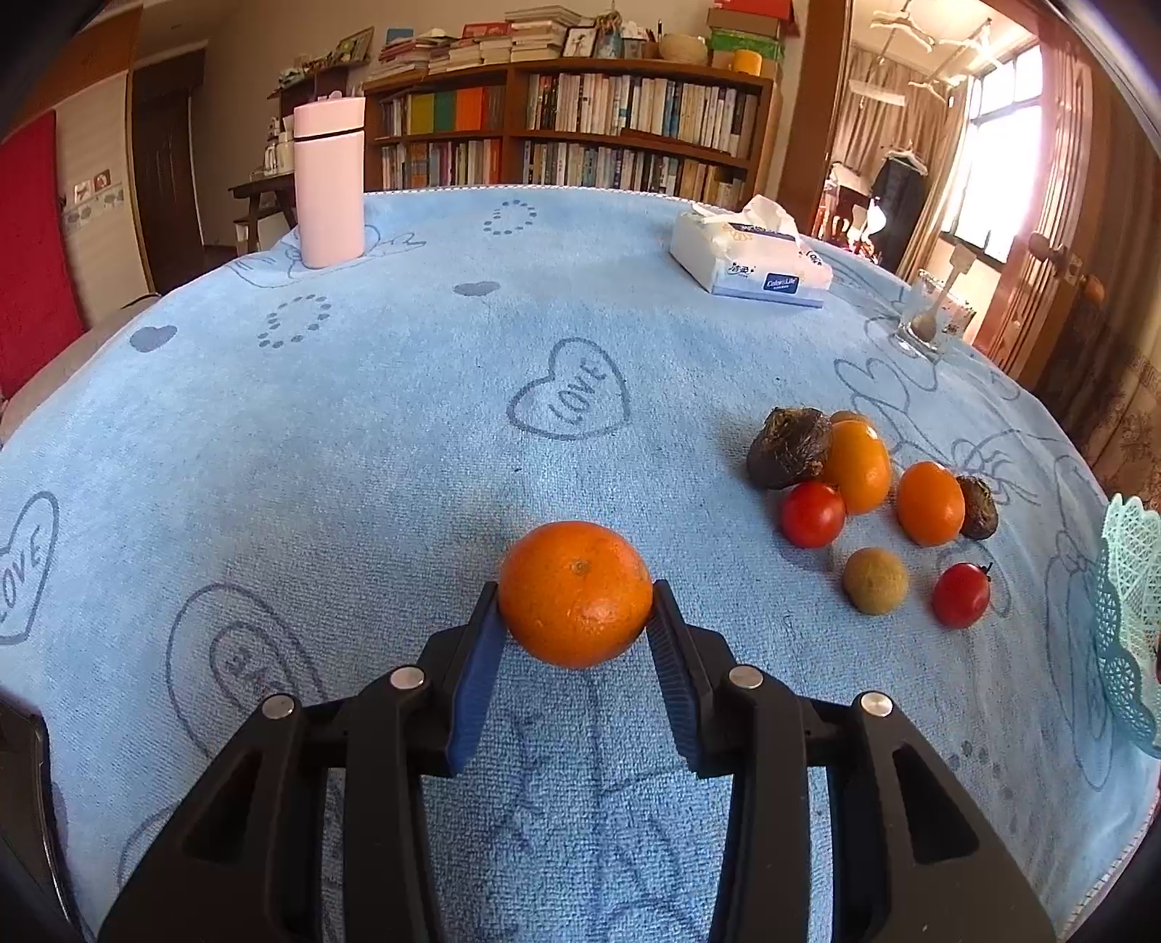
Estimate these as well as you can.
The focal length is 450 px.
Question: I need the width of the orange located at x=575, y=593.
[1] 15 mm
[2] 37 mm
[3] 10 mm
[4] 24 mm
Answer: 2

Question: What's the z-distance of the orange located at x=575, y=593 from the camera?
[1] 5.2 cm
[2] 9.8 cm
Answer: 2

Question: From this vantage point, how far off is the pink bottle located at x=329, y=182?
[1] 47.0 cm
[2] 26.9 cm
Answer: 2

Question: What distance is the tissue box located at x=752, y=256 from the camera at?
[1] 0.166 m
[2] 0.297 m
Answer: 2

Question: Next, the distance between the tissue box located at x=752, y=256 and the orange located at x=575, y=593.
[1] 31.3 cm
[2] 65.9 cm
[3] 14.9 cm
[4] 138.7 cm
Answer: 1

